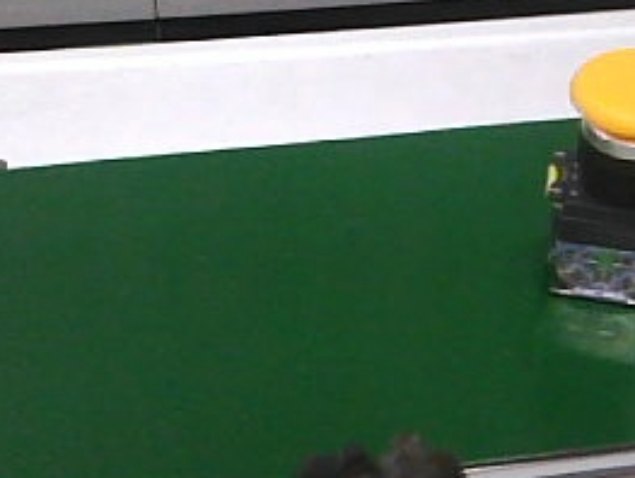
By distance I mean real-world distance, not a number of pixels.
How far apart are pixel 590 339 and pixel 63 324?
6.35 inches

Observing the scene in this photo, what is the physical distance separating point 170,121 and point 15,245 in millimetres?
170

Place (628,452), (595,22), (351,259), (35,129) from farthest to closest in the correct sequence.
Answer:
(595,22) → (35,129) → (351,259) → (628,452)

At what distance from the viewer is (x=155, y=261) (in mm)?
387

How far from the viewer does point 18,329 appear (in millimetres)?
365

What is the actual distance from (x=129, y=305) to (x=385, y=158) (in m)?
0.11

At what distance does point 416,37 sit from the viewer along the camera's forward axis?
1.971 feet

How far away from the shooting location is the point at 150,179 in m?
0.42

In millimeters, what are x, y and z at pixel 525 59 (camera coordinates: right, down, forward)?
(103, -90, 587)

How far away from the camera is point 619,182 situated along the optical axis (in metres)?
0.34

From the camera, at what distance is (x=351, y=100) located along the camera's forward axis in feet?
1.85

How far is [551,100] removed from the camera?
562 mm

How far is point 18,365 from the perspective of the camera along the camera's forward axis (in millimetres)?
355

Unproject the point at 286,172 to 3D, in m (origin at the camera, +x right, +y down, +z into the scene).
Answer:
(-0.011, -0.023, 0.419)

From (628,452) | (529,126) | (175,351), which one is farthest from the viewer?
(529,126)

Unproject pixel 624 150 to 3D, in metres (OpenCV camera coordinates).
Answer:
(0.086, -0.025, 0.330)

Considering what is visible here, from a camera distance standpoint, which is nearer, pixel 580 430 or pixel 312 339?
pixel 580 430

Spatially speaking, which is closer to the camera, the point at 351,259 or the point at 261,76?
the point at 351,259

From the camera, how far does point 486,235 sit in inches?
15.49

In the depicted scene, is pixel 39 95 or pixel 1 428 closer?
pixel 1 428

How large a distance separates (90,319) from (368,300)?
86mm

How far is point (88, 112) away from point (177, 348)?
226mm

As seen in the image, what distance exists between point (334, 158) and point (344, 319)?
3.08 inches
